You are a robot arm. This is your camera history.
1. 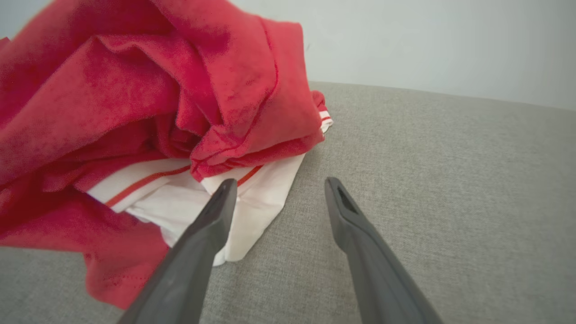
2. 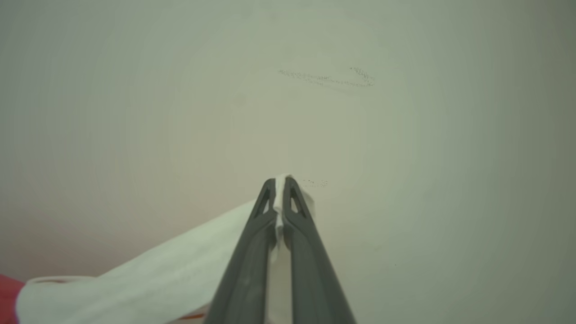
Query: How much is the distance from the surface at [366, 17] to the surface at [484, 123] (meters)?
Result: 0.198
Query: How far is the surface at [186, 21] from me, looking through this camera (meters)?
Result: 0.263
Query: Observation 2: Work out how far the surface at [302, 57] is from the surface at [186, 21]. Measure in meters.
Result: 0.147
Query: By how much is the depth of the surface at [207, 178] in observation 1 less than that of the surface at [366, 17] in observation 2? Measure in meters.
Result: 0.122
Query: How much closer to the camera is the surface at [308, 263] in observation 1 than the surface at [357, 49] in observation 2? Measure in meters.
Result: 0.129
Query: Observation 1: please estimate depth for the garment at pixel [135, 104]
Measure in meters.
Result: 0.094
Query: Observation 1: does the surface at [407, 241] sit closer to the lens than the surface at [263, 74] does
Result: No.
